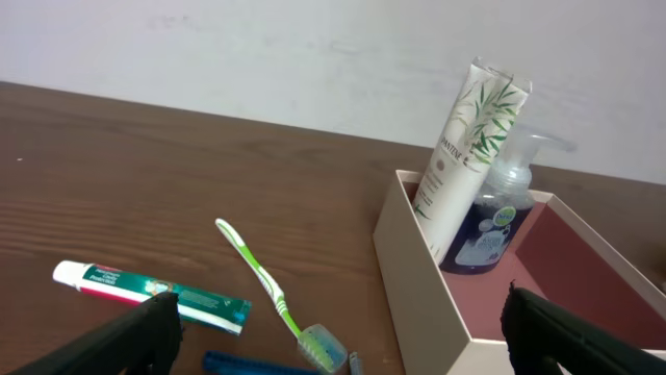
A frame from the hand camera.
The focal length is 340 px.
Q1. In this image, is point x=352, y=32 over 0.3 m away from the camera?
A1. Yes.

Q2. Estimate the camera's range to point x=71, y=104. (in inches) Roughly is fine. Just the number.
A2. 20

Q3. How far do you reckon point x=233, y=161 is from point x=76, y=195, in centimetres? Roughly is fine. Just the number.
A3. 18

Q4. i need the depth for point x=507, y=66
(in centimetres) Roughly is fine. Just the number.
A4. 58

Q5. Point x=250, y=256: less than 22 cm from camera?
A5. No.

